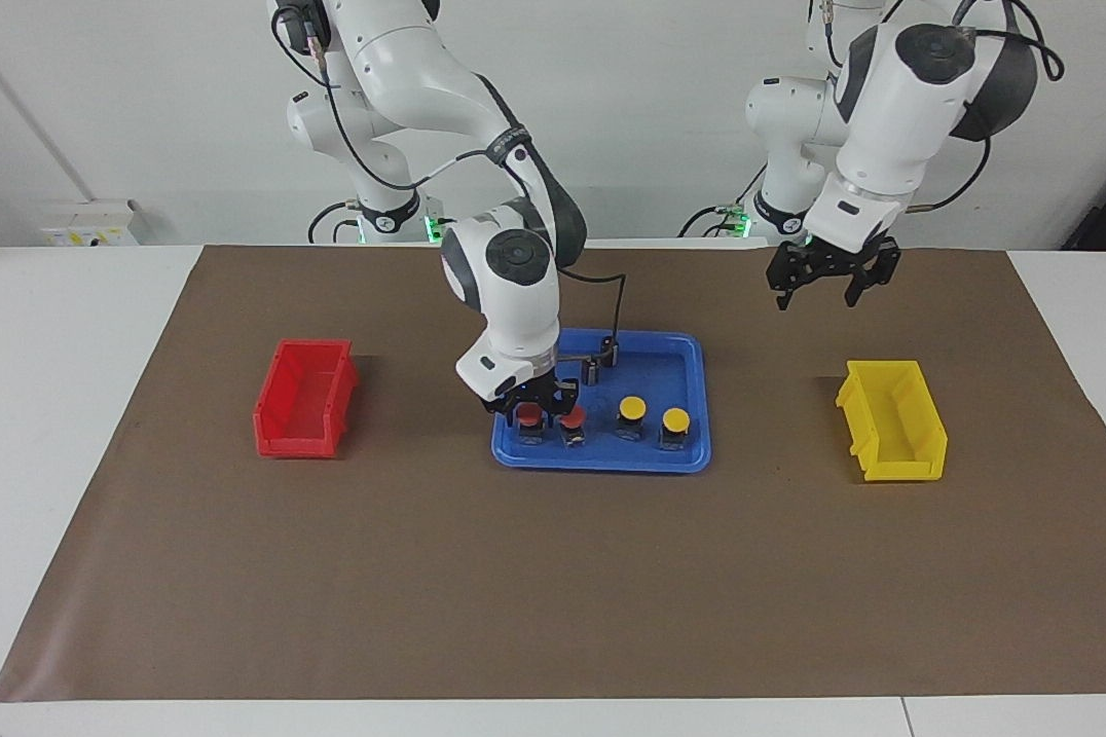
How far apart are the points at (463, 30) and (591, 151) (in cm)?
46.0
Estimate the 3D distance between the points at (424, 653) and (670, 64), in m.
1.446
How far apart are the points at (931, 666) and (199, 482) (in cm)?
105.1
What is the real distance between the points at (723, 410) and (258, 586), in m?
0.729
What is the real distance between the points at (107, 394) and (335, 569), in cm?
51.8
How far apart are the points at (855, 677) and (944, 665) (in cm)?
12.0
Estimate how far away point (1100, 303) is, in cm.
120.0
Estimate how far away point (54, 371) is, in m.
1.048
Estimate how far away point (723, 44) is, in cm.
155.6
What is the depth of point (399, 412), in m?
1.020
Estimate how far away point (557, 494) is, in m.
0.942
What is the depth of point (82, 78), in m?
1.557
